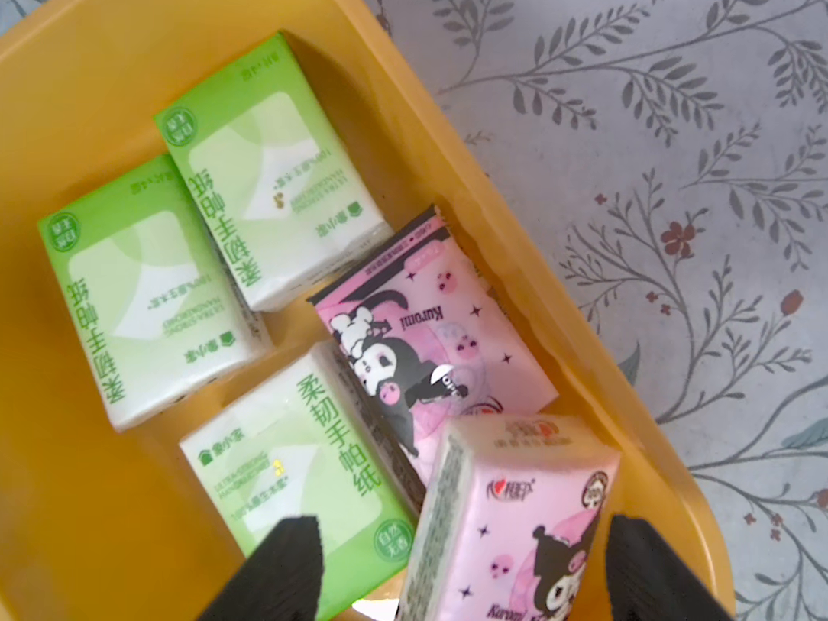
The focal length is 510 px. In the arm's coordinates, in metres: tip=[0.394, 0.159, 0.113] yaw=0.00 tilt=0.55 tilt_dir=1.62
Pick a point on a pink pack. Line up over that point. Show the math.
Pink pack: at (496, 557)
Where the gripper would land: (468, 489)
Offset right in the image ≈ 0.007 m
Offset up in the image ≈ -0.019 m
Image right, in the arm's axes = (cos(yaw), sin(yaw)) = (cos(0.00), sin(0.00)) = (1.000, 0.000)
Image up, in the arm's axes = (-sin(yaw), cos(yaw)) = (0.000, 1.000)
Move = offset right × image right + offset up × image up = 0.007 × (1.000, 0.000) + (-0.019) × (0.000, 1.000) = (0.007, -0.019) m
Goal = tip + move = (0.394, 0.159) + (0.007, -0.019) = (0.401, 0.140) m
Distance to move = √(0.007² + (-0.019)²) = 0.02025 m
Lined up already (within 0.02 m)? 0.02025 ≥ 0.02, so no
